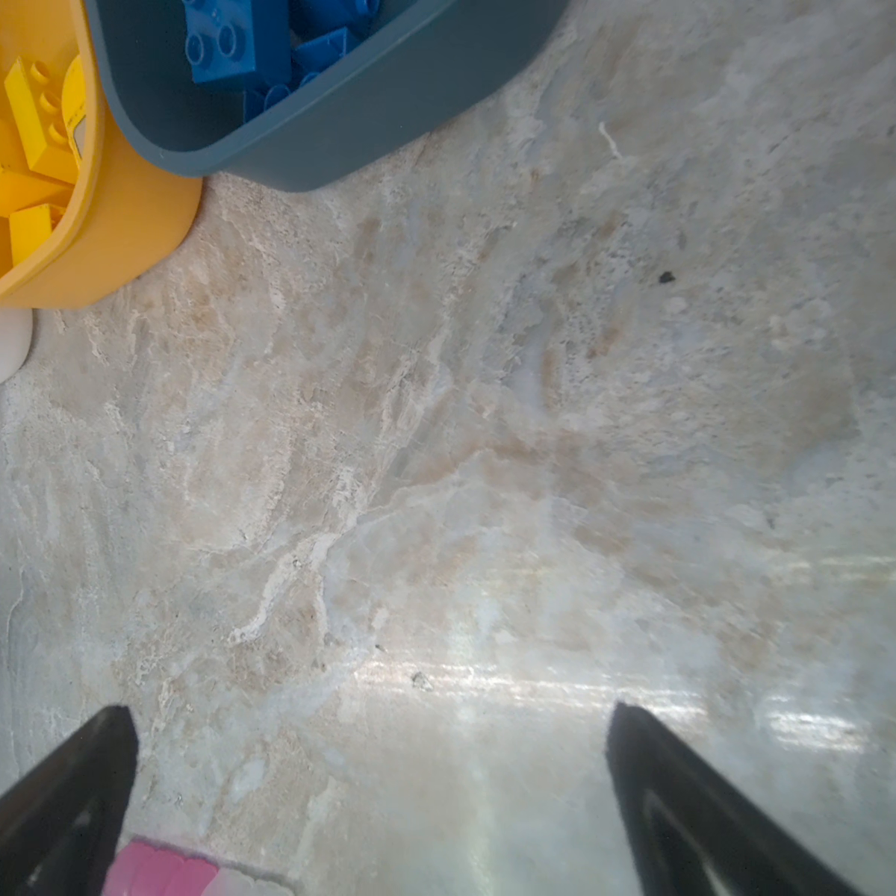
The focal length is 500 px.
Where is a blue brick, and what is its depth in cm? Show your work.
Pixel: (238, 32)
Opposite edges: (186, 46), (289, 41)
Apparent size = sqrt((289 - 186)^2 + (46 - 41)^2) = 103 px
Actual size ≈ 3.7 cm
Distance = focal length * actual size / apparent size = 500 * 3.7 / 103 = 18.0 cm
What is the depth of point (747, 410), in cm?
14.7
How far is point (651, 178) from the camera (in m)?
0.154
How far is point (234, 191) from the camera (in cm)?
23.5
